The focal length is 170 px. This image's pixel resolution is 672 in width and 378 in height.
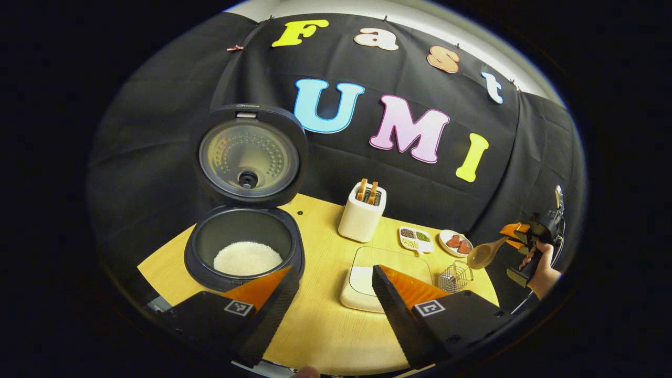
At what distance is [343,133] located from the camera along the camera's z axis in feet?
2.38

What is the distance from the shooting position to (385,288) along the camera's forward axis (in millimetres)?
102

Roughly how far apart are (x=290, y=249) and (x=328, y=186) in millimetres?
569

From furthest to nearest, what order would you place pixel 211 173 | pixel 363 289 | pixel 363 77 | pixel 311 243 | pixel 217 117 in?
pixel 363 77, pixel 311 243, pixel 363 289, pixel 211 173, pixel 217 117

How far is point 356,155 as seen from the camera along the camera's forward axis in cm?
75.6

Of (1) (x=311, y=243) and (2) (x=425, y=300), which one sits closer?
(2) (x=425, y=300)

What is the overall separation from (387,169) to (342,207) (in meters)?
0.29

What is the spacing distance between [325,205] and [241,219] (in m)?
0.45

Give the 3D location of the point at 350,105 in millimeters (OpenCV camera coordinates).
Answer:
(69, -449, 668)

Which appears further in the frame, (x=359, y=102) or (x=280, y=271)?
(x=359, y=102)

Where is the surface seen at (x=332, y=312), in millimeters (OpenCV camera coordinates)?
(-8, 306, 283)

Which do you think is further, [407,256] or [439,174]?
[439,174]

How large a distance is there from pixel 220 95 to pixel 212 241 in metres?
0.91

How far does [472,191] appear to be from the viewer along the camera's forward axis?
718 mm

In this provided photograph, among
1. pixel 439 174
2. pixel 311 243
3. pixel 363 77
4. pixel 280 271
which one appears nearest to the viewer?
pixel 280 271

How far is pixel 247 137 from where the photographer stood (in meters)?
0.25

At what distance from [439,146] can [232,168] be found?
0.84 meters

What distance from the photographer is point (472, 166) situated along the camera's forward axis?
2.204 feet

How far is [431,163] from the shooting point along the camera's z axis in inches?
28.13

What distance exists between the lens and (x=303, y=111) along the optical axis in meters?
0.70

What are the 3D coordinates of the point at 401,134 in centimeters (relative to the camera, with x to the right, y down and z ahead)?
(30.5, -30.2, 69.1)

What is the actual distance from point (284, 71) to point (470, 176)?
1.18 m

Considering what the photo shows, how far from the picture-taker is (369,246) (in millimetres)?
538
